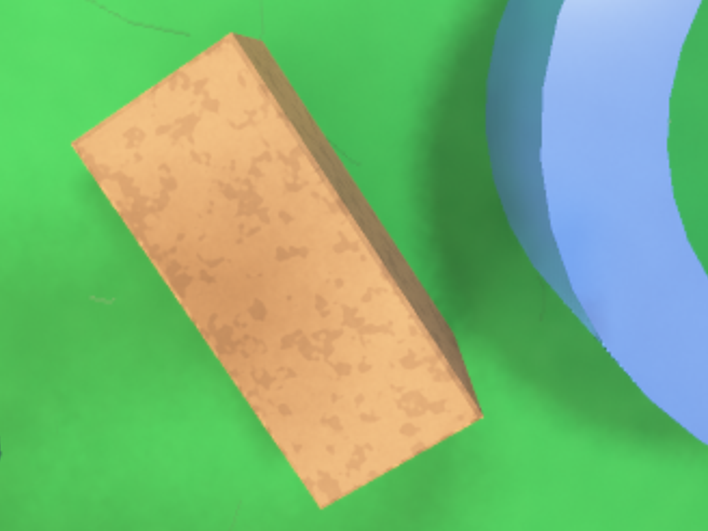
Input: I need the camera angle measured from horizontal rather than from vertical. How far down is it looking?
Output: approximately 76°
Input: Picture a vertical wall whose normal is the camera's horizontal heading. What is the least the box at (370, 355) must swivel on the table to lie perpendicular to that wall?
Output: approximately 34°
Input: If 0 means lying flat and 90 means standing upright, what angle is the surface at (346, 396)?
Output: approximately 0°
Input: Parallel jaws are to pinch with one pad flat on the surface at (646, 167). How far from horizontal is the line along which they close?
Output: approximately 90°
